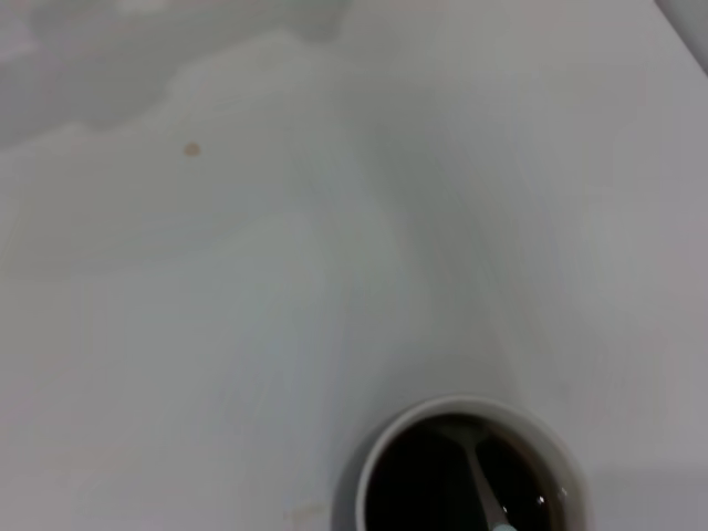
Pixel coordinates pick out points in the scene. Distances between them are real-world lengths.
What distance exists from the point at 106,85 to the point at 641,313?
1.038 feet

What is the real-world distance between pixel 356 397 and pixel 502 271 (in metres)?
0.102

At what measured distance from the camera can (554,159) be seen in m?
0.381

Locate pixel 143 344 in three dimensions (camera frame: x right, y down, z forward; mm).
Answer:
(-105, 37, 322)

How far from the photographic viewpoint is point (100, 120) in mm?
374

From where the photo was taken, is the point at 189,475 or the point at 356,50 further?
the point at 356,50

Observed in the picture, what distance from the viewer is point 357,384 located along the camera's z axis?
32.1 centimetres

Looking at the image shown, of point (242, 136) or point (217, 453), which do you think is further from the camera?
point (242, 136)

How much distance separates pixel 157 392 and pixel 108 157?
0.134 m

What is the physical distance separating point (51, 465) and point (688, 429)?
29.3 cm

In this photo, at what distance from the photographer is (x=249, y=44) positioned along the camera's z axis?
15.84 inches

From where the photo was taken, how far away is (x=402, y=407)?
318 mm

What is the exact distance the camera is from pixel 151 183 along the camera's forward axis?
1.179 feet

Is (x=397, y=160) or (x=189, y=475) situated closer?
(x=189, y=475)

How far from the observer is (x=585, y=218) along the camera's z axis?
366 mm

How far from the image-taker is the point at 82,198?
1.158ft

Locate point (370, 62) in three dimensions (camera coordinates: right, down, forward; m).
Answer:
(0.005, -0.122, 0.402)

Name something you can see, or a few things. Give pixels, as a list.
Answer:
- blue spoon (483, 479)
